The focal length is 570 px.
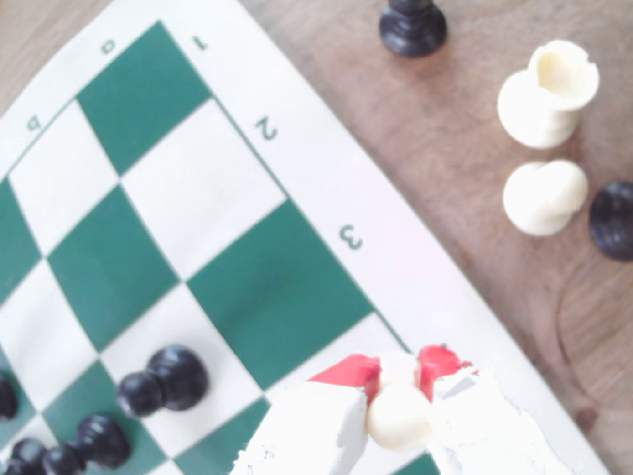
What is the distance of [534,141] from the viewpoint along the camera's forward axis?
127mm

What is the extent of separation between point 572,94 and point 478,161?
1.38 inches

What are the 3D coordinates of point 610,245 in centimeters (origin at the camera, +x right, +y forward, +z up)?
(7.0, 12.0, -0.2)

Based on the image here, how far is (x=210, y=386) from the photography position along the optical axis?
0.460 ft

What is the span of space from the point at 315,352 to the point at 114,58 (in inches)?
4.16

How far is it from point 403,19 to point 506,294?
0.236 ft

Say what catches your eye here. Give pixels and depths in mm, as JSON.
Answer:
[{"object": "wooden table", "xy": [497, 286], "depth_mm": 130}]

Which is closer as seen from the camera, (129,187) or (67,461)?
(67,461)

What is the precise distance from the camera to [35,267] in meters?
0.153

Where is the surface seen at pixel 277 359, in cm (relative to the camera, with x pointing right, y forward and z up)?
(-1.0, 13.8, -3.0)

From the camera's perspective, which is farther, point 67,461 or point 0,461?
point 0,461

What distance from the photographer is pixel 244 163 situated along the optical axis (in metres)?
0.143

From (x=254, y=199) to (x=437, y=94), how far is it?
0.053 metres

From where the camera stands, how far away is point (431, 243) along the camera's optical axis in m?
0.132

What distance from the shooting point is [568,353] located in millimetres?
126

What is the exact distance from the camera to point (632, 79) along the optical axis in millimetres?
126

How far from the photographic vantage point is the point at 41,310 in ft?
0.499
